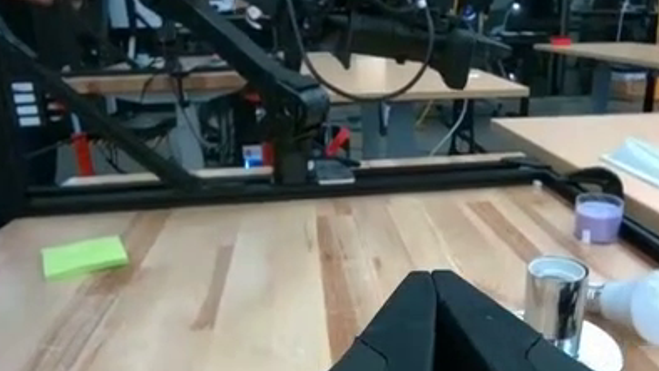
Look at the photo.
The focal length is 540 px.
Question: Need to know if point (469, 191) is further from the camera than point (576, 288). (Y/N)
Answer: Y

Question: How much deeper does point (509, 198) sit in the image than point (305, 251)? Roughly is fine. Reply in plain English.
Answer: Point (509, 198) is 13 centimetres farther back.

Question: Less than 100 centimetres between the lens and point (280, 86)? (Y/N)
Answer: Y

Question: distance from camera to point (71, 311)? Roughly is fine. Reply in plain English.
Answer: 50 centimetres or so.

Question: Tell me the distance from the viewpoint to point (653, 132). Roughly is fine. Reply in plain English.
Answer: About 101 centimetres.

